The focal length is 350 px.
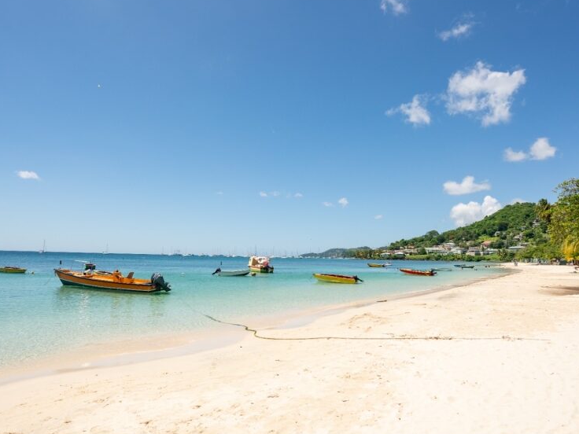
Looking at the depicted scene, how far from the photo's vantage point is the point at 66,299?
22.4 metres

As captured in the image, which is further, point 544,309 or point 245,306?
point 245,306

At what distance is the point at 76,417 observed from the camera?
5.56 meters

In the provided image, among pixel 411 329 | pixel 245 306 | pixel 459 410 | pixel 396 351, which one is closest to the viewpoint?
pixel 459 410

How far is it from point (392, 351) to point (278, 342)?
367cm

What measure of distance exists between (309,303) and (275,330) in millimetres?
9458

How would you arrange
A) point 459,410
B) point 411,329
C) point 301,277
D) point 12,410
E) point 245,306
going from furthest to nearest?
point 301,277, point 245,306, point 411,329, point 12,410, point 459,410

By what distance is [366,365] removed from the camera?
7.40 metres

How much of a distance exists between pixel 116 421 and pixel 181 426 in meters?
1.15

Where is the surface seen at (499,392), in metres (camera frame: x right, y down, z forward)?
(3.30, 2.77, 5.50)

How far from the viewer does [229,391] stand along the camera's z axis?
6338 millimetres

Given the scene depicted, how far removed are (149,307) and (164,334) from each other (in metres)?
7.14

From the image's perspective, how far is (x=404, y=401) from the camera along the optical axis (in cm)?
540

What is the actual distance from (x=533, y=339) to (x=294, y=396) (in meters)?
6.67

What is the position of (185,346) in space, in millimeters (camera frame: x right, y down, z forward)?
(-3294, 4105, 10950)

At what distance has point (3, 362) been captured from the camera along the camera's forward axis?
936 centimetres

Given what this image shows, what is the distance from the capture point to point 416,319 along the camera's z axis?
13.1 m

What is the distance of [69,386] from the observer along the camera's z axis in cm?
726

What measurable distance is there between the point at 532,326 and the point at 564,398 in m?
6.11

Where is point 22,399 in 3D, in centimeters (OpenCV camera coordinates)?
(-519, 355, 670)

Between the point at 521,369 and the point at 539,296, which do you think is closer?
the point at 521,369

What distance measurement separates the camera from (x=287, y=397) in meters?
5.87

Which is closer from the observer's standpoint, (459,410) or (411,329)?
(459,410)
